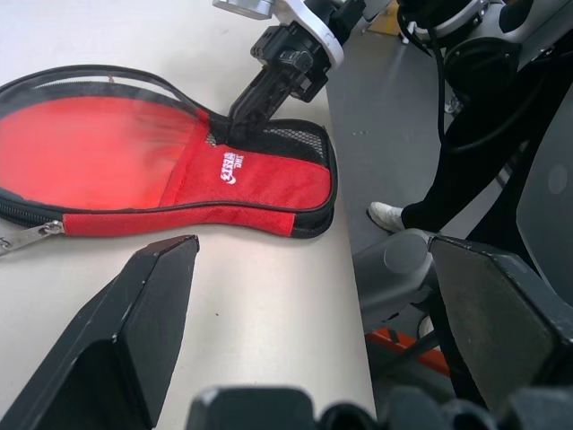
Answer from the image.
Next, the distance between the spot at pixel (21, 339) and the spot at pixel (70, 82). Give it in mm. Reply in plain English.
The spot at pixel (21, 339) and the spot at pixel (70, 82) sit about 216 mm from each other.

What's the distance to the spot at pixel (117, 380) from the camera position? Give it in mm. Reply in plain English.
Seen from the camera, the spot at pixel (117, 380) lies at a depth of 61 mm.

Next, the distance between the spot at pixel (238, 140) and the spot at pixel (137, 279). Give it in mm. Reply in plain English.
The direct distance between the spot at pixel (238, 140) and the spot at pixel (137, 279) works out to 231 mm.

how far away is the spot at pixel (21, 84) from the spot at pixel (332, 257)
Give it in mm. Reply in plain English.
The spot at pixel (332, 257) and the spot at pixel (21, 84) sit about 269 mm from each other.

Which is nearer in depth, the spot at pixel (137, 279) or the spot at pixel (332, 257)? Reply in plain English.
Looking at the spot at pixel (137, 279) and the spot at pixel (332, 257), what sits nearer the lens is the spot at pixel (137, 279).

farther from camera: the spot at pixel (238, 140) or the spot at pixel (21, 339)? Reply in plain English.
Of the spot at pixel (238, 140) and the spot at pixel (21, 339), the more distant from the viewpoint is the spot at pixel (238, 140).

